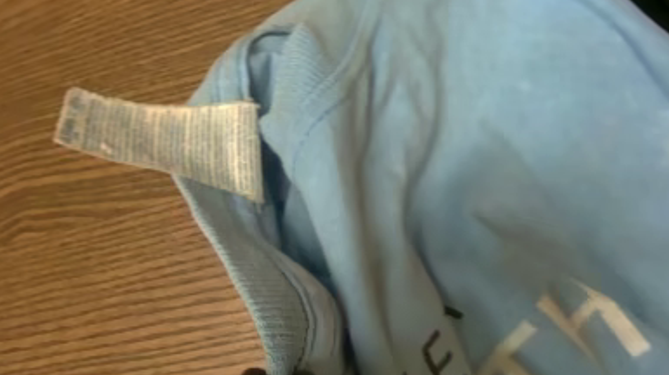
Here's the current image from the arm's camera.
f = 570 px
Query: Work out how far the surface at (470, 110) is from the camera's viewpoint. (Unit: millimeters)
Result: 201
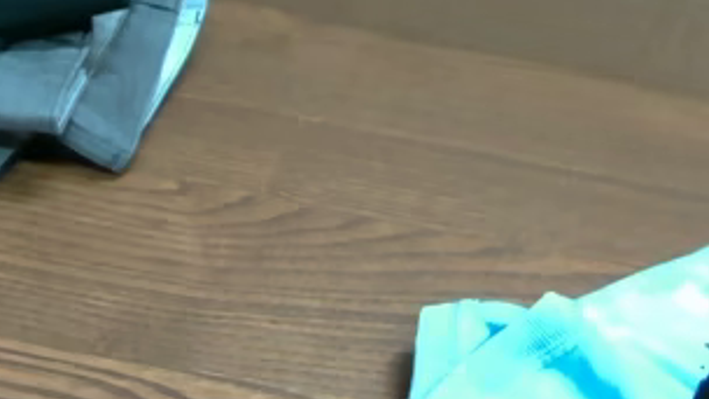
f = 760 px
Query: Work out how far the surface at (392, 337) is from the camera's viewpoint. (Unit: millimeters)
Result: 341
